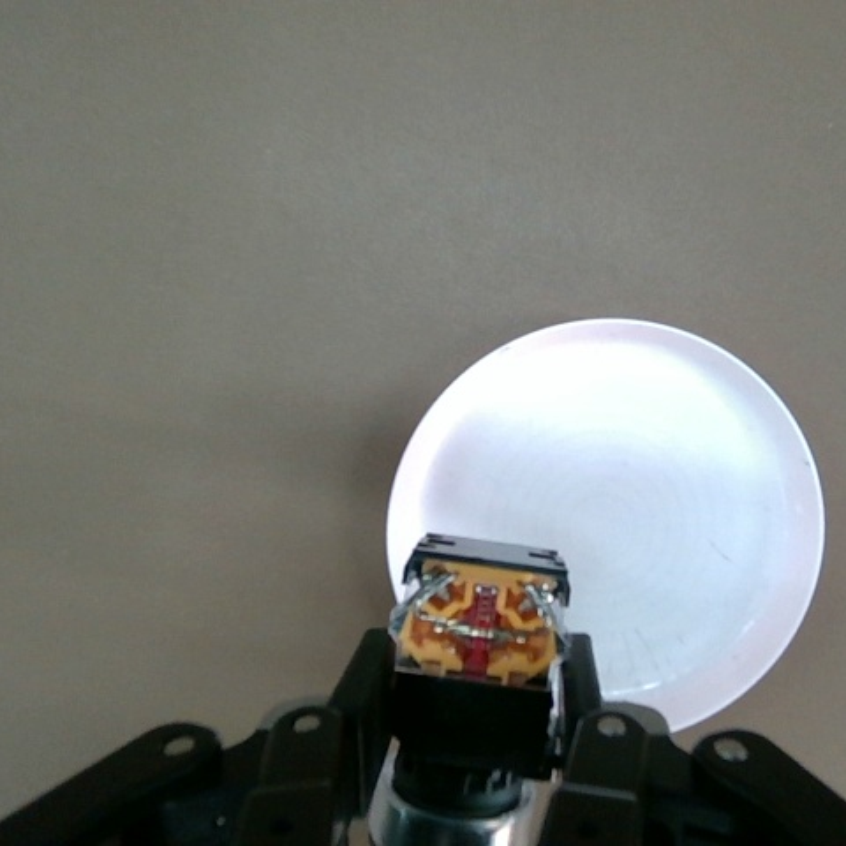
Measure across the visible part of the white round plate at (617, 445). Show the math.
Physical size: about 18.2 cm
Edge pixels: (432, 407), (809, 596)
Size in the image = sqrt((809 - 432)^2 + (596 - 407)^2) = 422 px
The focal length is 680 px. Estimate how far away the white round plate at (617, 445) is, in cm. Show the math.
Depth = focal length * physical size / size in the image = 680 * 18.2 / 422 = 29.3 cm
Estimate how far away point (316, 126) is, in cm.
28.0
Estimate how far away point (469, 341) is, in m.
0.29
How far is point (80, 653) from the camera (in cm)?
30.5
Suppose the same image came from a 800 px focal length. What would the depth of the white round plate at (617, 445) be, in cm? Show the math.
Depth = focal length * physical size / size in the image = 800 * 18.2 / 422 = 34.5 cm
